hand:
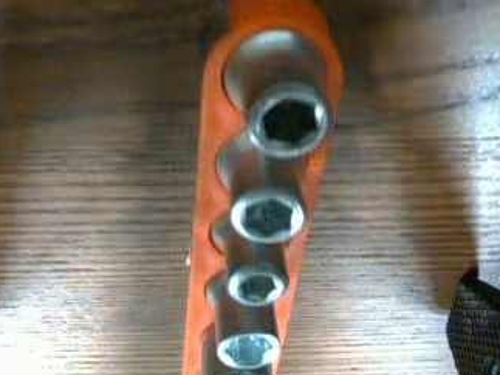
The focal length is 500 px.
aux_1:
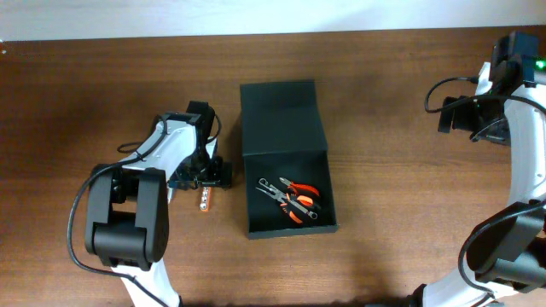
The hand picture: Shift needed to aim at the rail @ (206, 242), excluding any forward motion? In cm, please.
Left 0.0 cm, then up 2.5 cm.
